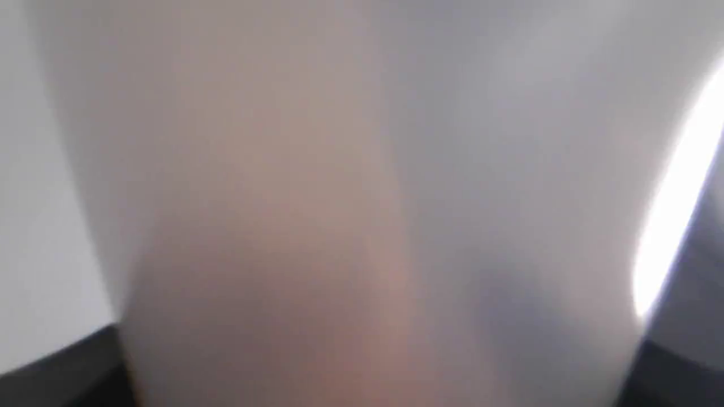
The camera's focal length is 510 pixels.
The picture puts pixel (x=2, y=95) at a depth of 202 mm.
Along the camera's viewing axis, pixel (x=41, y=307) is 219 mm out.
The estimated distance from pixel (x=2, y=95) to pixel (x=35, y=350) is 108 mm.
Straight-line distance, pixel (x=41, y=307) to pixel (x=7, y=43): 111 mm.
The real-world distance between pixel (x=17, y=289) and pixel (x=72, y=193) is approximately 46 mm.
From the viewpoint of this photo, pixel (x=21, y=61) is 208 mm away.
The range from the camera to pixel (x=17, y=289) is 210 mm.
